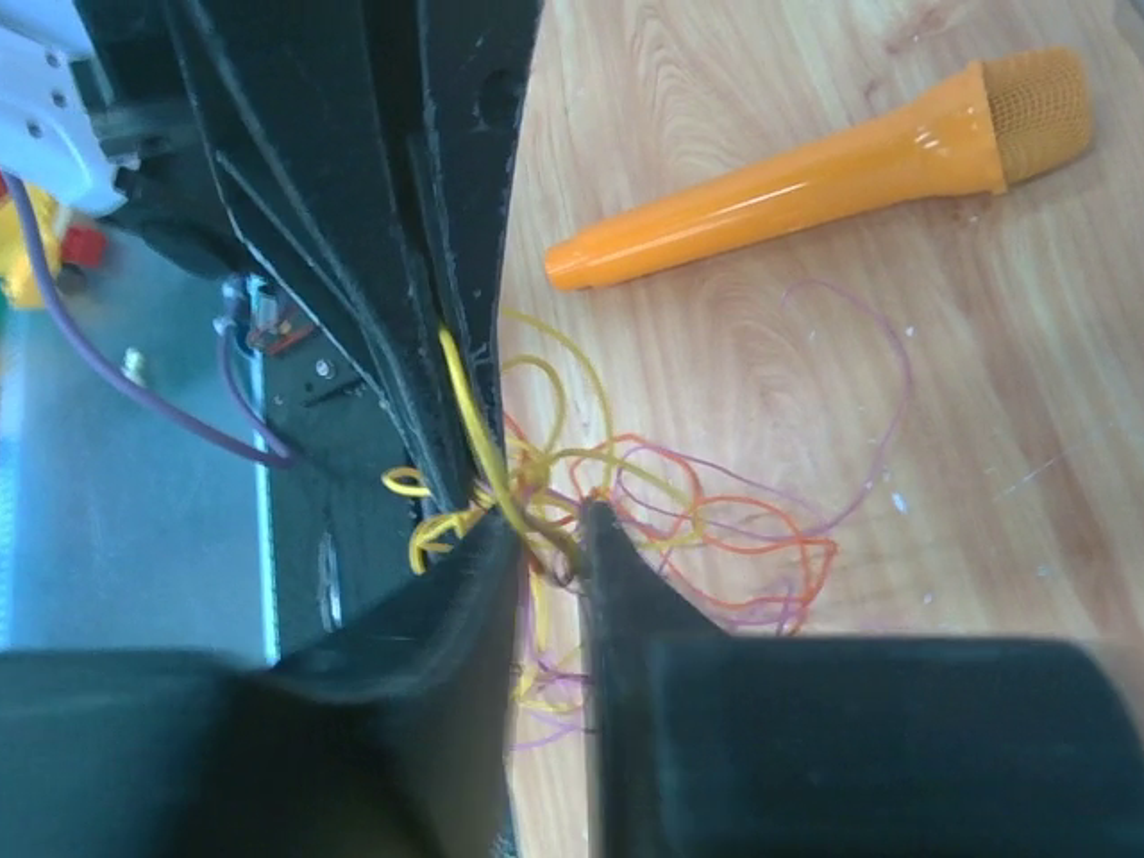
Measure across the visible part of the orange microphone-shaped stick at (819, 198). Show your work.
Physical size: about 18.9 cm
Endpoints: (638, 276), (1085, 85)
Apparent size = sqrt((1085 - 638)^2 + (276 - 85)^2) = 486 px
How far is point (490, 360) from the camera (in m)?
0.14
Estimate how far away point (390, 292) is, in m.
0.12
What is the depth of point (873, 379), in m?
0.32
